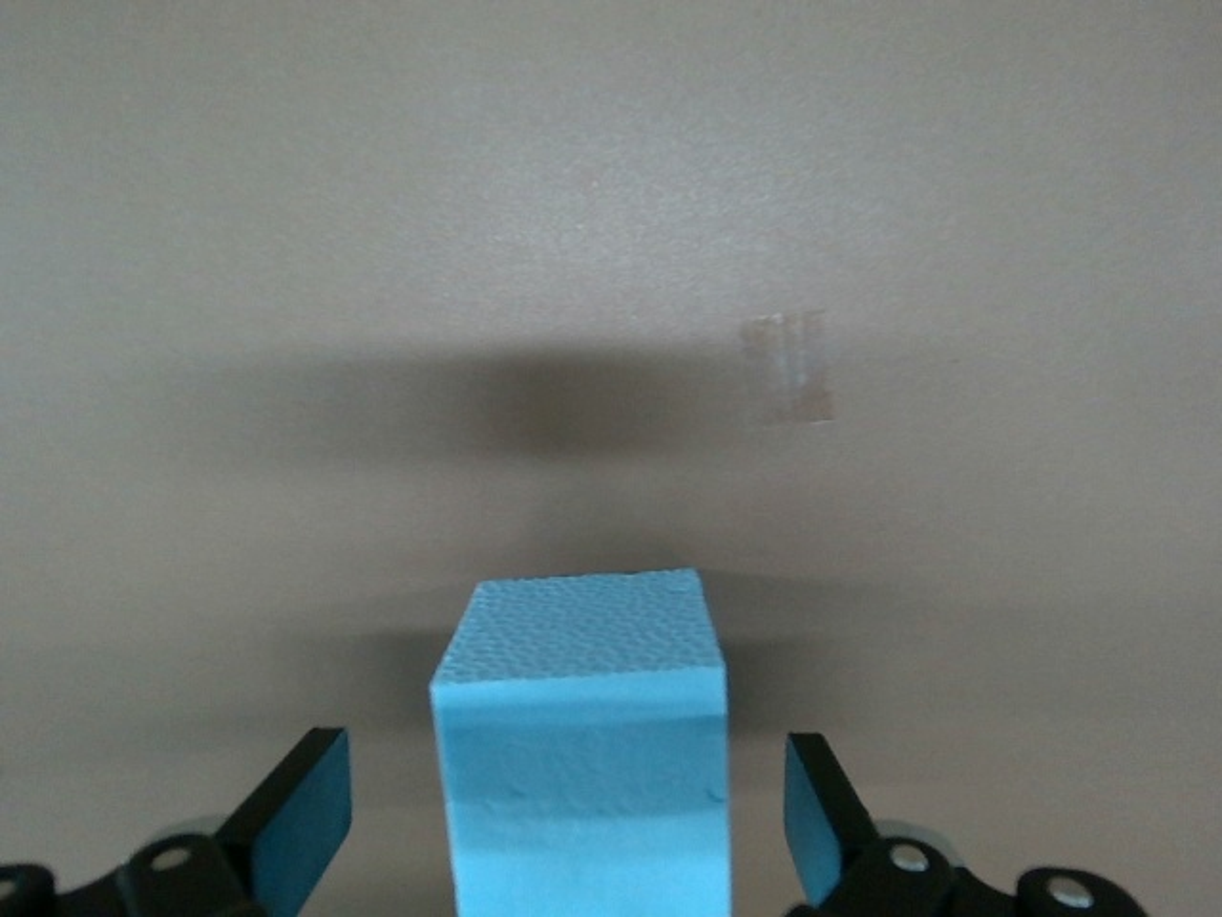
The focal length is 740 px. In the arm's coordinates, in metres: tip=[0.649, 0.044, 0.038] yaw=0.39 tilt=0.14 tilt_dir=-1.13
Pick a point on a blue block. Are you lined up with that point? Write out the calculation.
Blue block: pixel (583, 755)
Spot straight below the gripper: (570, 746)
Gap right in the image ≈ 0.003 m
Gap up in the image ≈ 0.008 m
Image right, in the arm's axes = (cos(yaw), sin(yaw)) = (cos(0.39), sin(0.39)) = (0.925, 0.380)
Image up, in the arm's axes = (-sin(yaw), cos(yaw)) = (-0.380, 0.925)
Move = gap right × image right + gap up × image up = 0.003 × (0.925, 0.380) + 0.008 × (-0.380, 0.925) = (0.000, 0.009) m
Goal = tip + move = (0.649, 0.044) + (0.000, 0.009) = (0.649, 0.053) m
Length of the move = √(0.000² + 0.009²) = 0.009 m
Lined up (within 0.02 m)? 0.009 < 0.02, so yes
